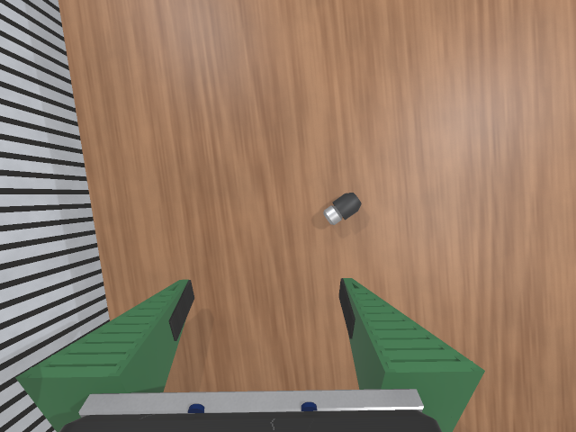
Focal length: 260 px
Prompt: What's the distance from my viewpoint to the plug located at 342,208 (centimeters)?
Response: 24.9 cm

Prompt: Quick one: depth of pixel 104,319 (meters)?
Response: 0.587 m

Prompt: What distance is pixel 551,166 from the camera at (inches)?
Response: 9.7 in

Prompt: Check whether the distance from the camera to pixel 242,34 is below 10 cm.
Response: no

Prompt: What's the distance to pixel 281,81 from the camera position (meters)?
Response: 0.267 m

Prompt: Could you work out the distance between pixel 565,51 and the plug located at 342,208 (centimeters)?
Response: 24.8 cm

